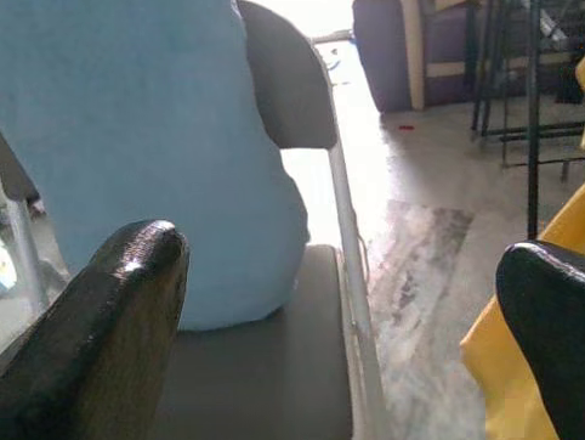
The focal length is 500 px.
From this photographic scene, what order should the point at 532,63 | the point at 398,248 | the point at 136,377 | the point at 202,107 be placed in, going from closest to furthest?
1. the point at 136,377
2. the point at 202,107
3. the point at 532,63
4. the point at 398,248

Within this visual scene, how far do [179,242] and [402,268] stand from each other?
1059mm

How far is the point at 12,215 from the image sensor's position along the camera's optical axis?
613 mm

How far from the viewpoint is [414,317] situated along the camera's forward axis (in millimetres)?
996

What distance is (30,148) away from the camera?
1.730 ft

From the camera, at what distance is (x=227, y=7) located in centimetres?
48.4

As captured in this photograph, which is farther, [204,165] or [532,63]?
[532,63]

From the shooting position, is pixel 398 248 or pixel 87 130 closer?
pixel 87 130

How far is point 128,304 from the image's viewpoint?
0.232 ft

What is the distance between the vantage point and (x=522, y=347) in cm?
9.4

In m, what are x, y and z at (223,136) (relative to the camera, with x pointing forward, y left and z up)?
(0.494, 0.068, 0.083)

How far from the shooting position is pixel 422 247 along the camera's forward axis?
115.4cm

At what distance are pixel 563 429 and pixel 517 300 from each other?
0.97 inches

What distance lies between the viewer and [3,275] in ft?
4.602

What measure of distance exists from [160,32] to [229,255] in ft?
0.764

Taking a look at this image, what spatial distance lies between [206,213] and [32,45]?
24.2 centimetres

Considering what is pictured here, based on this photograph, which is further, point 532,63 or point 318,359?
point 532,63

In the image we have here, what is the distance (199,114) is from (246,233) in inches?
5.11

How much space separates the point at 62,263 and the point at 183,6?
13.42 inches

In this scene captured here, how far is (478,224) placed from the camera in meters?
1.172

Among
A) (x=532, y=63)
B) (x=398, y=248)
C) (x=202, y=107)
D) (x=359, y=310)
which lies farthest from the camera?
(x=398, y=248)

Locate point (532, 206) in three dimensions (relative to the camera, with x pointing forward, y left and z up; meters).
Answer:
(0.793, -0.395, 0.023)

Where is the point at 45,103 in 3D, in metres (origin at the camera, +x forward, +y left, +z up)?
(0.513, 0.253, 0.119)
